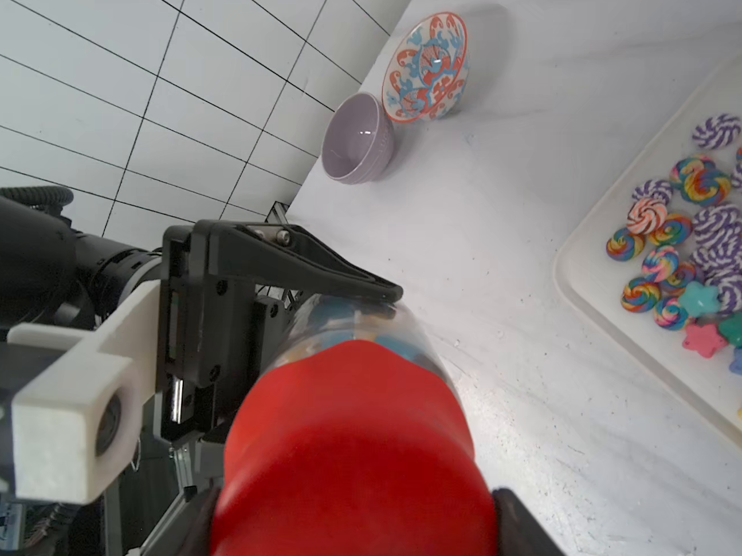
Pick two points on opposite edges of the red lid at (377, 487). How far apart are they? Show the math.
Physical span ≈ 5.4 cm
Opposite edges: (223, 487), (487, 487)
Apparent span = 487 - 223 = 264 px
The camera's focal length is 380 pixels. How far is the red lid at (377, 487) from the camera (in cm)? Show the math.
Distance from the camera = focal length · physical span / apparent span = 380 · 5.4 / 264 = 7.8 cm
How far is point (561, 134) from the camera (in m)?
0.378
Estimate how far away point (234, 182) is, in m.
0.684
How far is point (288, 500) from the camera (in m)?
0.075
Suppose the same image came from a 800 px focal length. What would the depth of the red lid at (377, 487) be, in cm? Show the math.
Distance from the camera = focal length · physical span / apparent span = 800 · 5.4 / 264 = 16.4 cm
